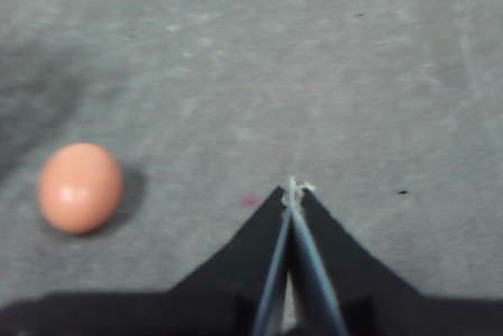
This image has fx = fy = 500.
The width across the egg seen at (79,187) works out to 5 centimeters.
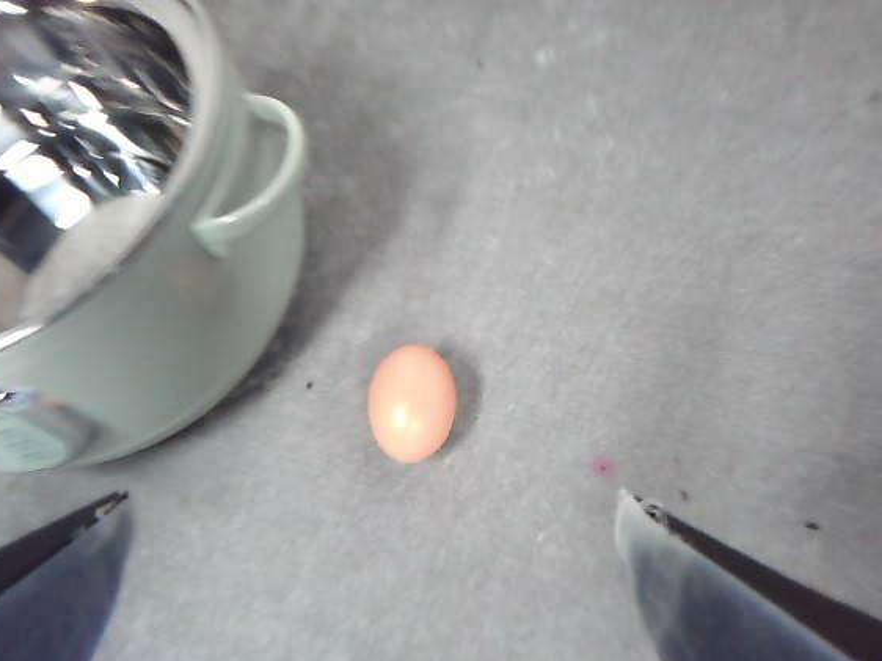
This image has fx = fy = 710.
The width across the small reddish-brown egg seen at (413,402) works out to 4 centimeters.
